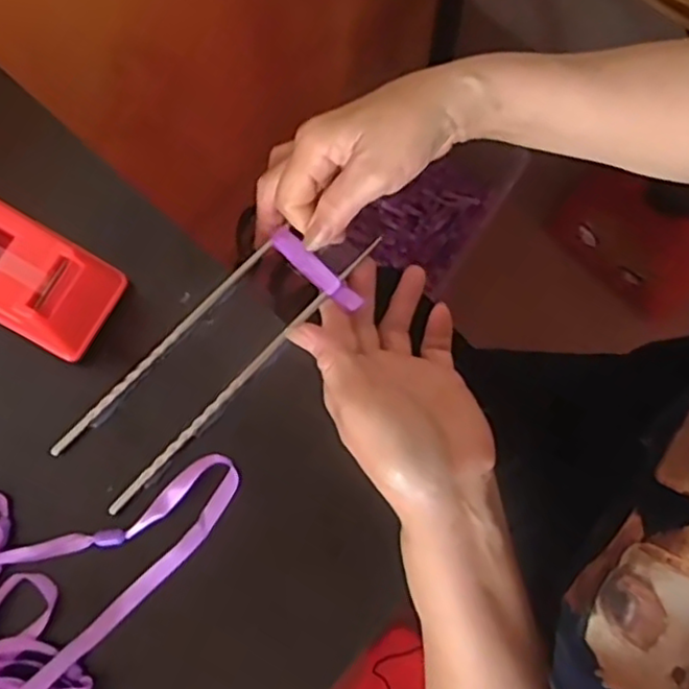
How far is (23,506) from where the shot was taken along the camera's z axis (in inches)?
16.04

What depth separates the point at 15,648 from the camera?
0.376 m

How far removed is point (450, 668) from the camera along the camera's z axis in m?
0.367

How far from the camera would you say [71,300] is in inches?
14.95

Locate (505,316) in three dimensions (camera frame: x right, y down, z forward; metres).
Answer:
(0.274, -0.047, 1.203)

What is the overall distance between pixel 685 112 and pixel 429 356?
0.193 m

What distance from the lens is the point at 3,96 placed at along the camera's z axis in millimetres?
477

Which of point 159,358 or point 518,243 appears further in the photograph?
point 518,243

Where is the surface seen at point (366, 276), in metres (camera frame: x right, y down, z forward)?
(0.014, -0.042, 0.439)

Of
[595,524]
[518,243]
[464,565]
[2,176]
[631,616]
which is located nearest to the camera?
[631,616]

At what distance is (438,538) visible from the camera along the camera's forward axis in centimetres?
35.5

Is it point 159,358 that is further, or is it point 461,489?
point 159,358

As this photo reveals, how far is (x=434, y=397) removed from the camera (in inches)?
15.10

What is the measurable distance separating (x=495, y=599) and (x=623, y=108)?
0.273 meters

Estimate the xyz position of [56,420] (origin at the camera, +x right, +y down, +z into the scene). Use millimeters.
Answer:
(-170, 45, 418)

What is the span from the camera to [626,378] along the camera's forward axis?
594 millimetres

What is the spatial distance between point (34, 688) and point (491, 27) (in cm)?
134.1

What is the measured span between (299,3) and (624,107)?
640 mm

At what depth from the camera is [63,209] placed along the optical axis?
1.508 ft

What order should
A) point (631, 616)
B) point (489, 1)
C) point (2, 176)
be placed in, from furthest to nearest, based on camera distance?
point (489, 1)
point (2, 176)
point (631, 616)

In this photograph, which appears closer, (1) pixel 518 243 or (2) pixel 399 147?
(2) pixel 399 147

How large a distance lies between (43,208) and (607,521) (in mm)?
452

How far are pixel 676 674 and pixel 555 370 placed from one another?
32.1cm
